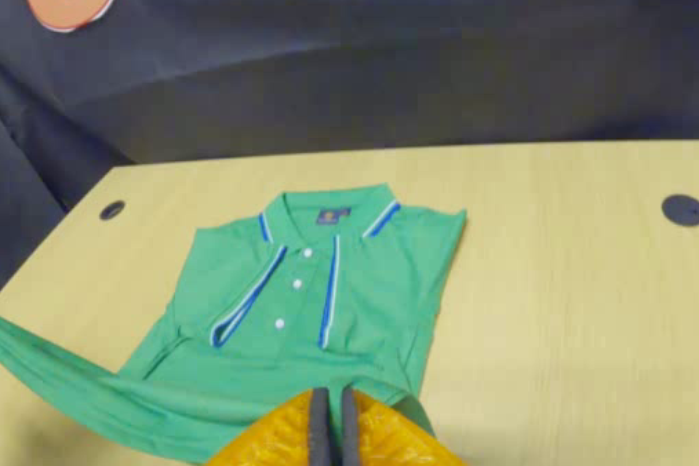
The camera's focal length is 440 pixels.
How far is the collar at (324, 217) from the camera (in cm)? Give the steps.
Actual size ≈ 17.3 cm
Opposite edges: (258, 223), (394, 211)
Size in the image = √((394 - 258)² + (223 - 211)²) = 137 px
Depth = focal length · actual size / size in the image = 440 · 17.3 / 137 = 55.6 cm
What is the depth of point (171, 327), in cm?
44.0
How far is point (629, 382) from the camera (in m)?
0.265
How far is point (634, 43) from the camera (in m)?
0.393
